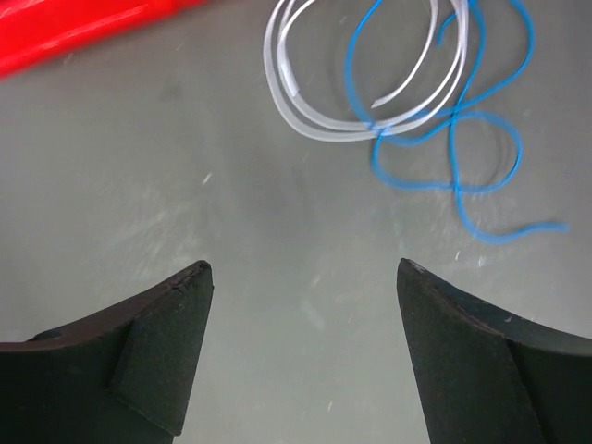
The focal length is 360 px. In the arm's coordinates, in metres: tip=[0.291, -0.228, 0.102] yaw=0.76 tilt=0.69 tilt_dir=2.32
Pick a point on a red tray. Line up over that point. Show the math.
Red tray: at (75, 31)
Where the gripper would land: (303, 228)
Gap right in the image ≈ -0.112 m
Gap up in the image ≈ 0.107 m
Image right, in the arm's axes = (cos(yaw), sin(yaw)) = (cos(0.76), sin(0.76)) = (0.725, 0.689)
Image up, in the arm's axes = (-sin(yaw), cos(yaw)) = (-0.689, 0.725)
Move = gap right · image right + gap up · image up = -0.112 · (0.725, 0.689) + 0.107 · (-0.689, 0.725) = (-0.155, 0.000) m
Goal = tip + move = (0.291, -0.228) + (-0.155, 0.000) = (0.136, -0.228) m
Length of the move = √((-0.155)² + 0.000²) = 0.155 m
Lined up to begin with (within 0.02 m)? 0.155 ≥ 0.02, so no
